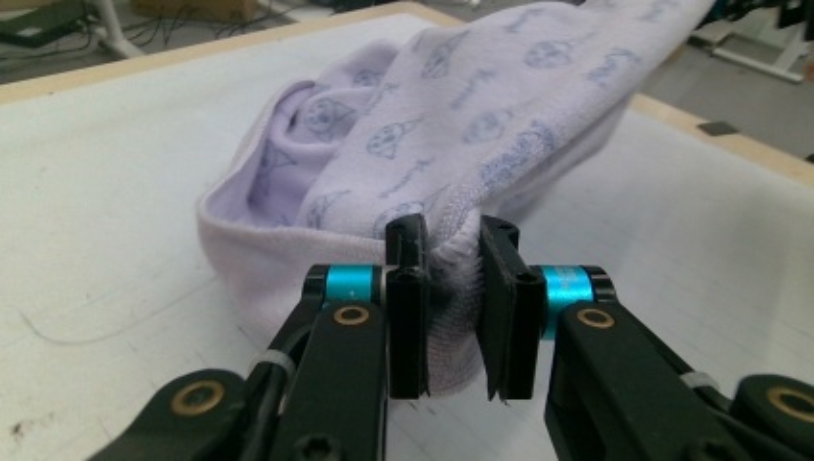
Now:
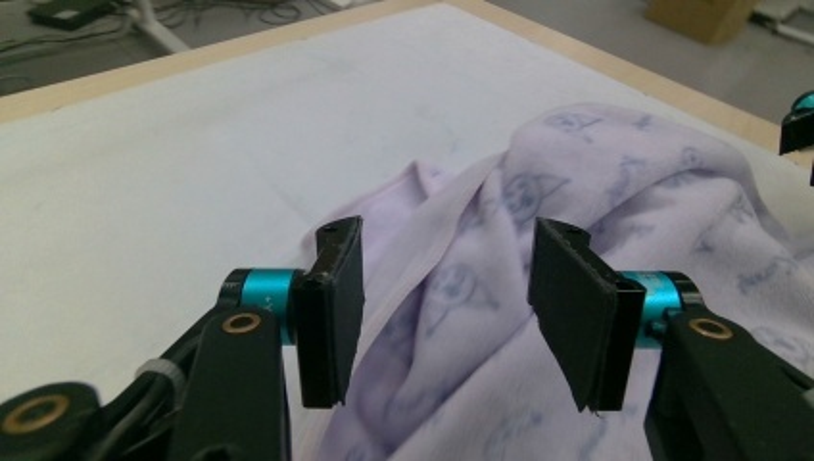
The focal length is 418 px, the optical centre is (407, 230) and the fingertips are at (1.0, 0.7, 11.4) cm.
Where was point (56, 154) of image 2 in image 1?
[58, 128]
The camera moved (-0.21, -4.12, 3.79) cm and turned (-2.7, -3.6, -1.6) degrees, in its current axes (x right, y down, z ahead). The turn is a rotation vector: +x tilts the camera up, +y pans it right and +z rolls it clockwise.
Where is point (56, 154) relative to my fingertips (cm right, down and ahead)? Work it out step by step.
Same point in image 1: (58, 128)
Lens distortion: small
Without the rotation = (58, 128) rotated by (2.7, 3.6, 1.6) degrees = (99, 103)
Parallax in y = 103 - 154 = -51 px
Pixels from centre = 103 - 230 = -127 px
Depth = (focal length · move down - pixels from centre · move ahead) / parallax = (418 · (-4.12) - (-127) · 3.79) / (-51) = (-1722.16 - (-481.33)) / (-51) = -1240.83 / (-51) = 24.3 cm
Right of the camera ≈ -20.6 cm
Down from the camera ≈ -4.5 cm
From the fingertips = (right, down, depth) - fingertips = (-20.6, -4.5, 24.3) - (1.0, 0.7, 11.4) = (-21.6, -5.2, 12.9) cm
Would the fingertips close on that exact spot? no
